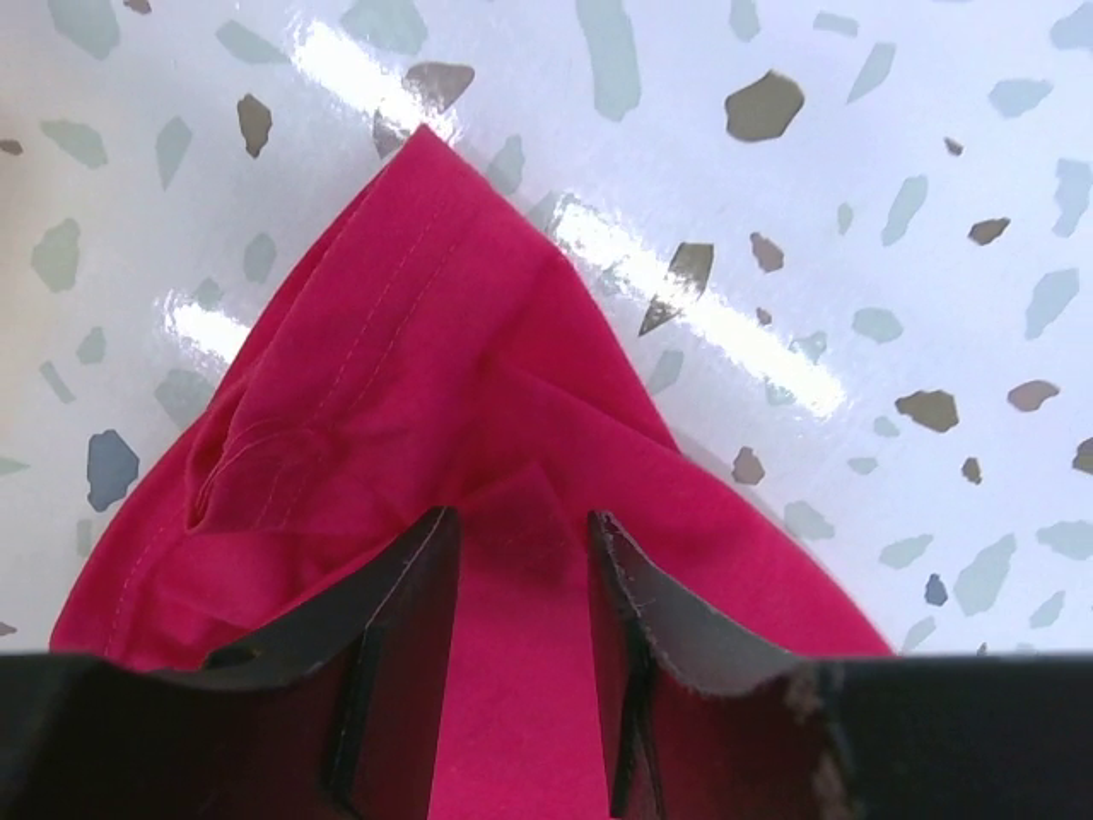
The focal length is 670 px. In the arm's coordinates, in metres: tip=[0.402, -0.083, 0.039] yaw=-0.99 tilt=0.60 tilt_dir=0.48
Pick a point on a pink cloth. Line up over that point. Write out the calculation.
Pink cloth: pixel (434, 359)
Where the gripper would land: (519, 502)
Error right in the picture ≈ -0.018 m
Error up in the picture ≈ 0.036 m
Picture right, in the arm's axes = (cos(yaw), sin(yaw)) = (cos(-0.99), sin(-0.99)) = (0.549, -0.836)
Picture up, in the arm's axes = (-sin(yaw), cos(yaw)) = (0.836, 0.549)
Move = error right * picture right + error up * picture up = -0.018 * (0.549, -0.836) + 0.036 * (0.836, 0.549) = (0.020, 0.035) m
Goal = tip + move = (0.402, -0.083) + (0.020, 0.035) = (0.422, -0.048) m
Distance to move = sqrt(0.020^2 + 0.035^2) = 0.040 m
Already lined up (within 0.02 m)? 0.040 >= 0.02, so no
